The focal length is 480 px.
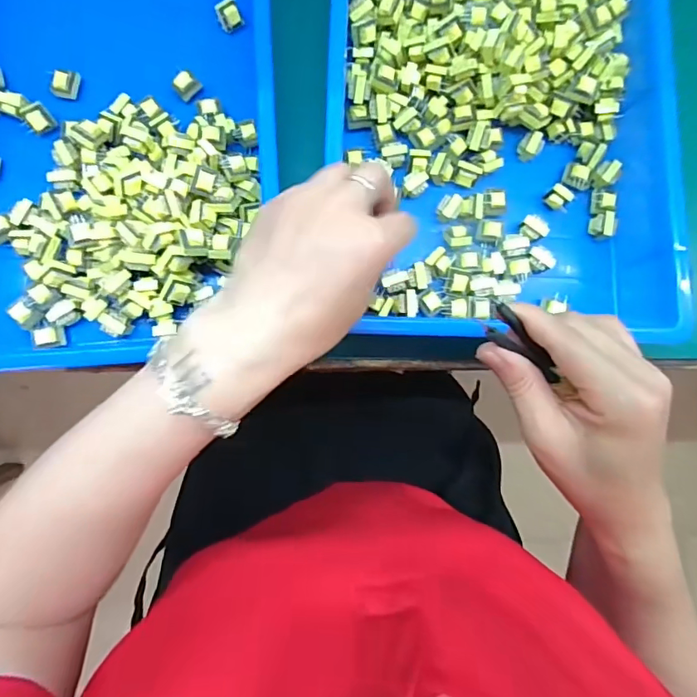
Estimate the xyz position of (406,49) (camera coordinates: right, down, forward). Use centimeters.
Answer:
(4.4, -22.5, 34.0)

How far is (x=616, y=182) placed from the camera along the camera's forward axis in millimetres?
366

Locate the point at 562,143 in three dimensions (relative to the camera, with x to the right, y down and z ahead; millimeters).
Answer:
(171, -166, 374)

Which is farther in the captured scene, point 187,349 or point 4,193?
point 4,193

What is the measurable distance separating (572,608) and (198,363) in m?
0.208

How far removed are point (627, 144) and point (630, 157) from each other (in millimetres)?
10

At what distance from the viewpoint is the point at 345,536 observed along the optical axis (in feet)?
0.977

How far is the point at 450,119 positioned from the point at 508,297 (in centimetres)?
14.5

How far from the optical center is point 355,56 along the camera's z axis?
35.3 centimetres

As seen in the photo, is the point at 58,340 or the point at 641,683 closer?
the point at 641,683

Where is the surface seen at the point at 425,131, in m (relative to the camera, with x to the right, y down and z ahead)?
(0.060, -0.169, 0.358)

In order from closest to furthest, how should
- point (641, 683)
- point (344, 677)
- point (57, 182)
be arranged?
point (344, 677), point (641, 683), point (57, 182)

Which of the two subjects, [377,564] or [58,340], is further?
[58,340]

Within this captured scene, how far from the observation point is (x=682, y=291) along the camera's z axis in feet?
1.044

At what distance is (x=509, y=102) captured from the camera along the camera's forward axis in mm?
341

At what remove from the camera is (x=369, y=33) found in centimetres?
34.2

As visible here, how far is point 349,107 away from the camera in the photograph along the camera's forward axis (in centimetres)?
35.1

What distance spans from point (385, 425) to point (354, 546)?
0.249 meters

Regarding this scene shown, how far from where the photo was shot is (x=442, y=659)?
21.3 centimetres

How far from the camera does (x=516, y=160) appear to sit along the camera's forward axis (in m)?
0.373

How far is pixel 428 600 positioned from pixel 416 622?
14 millimetres

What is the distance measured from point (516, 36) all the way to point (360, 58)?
116mm

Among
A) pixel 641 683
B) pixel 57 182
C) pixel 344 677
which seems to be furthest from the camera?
pixel 57 182
